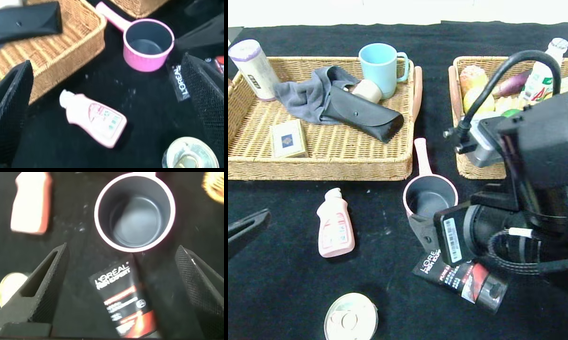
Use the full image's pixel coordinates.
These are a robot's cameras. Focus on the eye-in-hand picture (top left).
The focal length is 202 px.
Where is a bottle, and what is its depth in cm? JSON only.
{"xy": [94, 117], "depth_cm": 30.4}
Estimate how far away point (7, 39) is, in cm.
40.1
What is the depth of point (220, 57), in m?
0.344
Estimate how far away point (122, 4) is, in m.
0.458
